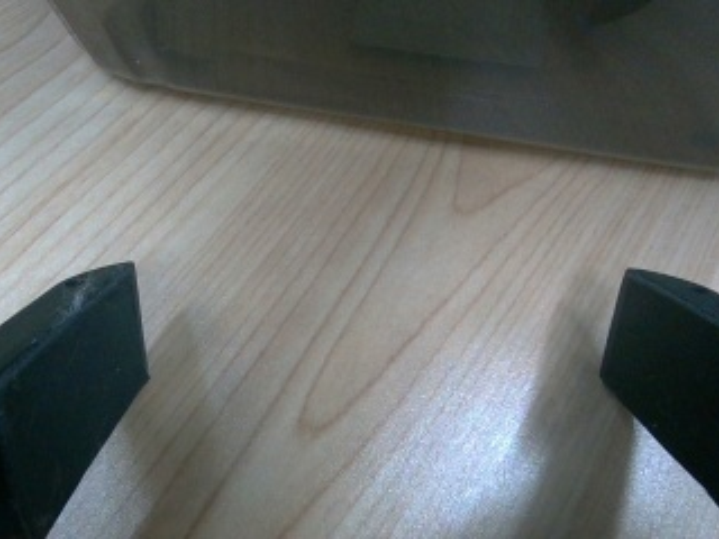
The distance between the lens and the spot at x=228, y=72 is 11.4 centimetres.
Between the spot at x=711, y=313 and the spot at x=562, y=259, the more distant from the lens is the spot at x=562, y=259.
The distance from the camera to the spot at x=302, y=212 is 11.2 centimetres.
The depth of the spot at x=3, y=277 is 10.0 centimetres.
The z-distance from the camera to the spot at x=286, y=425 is 9.1 centimetres.
